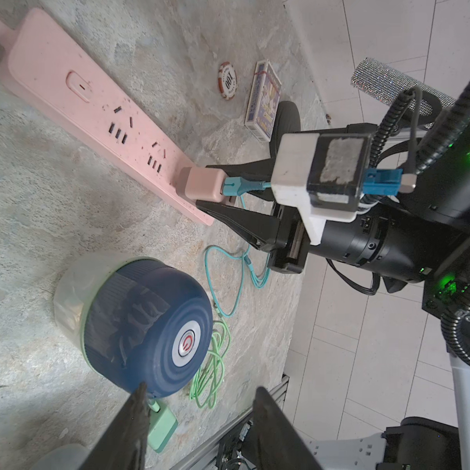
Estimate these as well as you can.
How much farther forward along the gripper's axis is the pink adapter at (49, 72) than the fingertips? No need to be exact.
135 mm
Is the pink adapter further left than the gripper is? Answer yes or no.
yes
